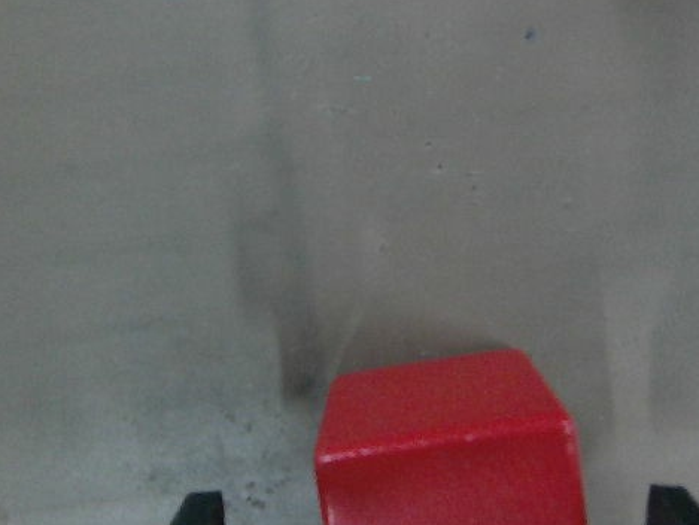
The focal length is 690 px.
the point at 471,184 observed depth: 17 cm
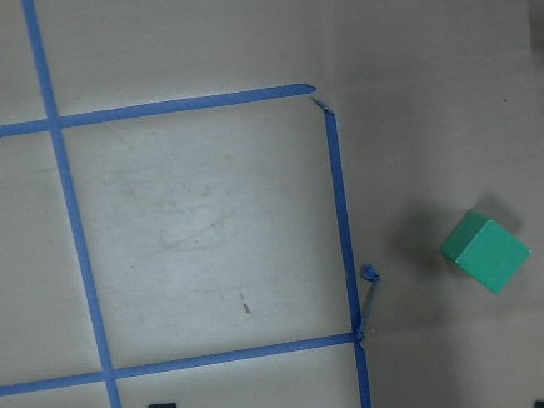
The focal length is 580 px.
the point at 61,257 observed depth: 54 cm
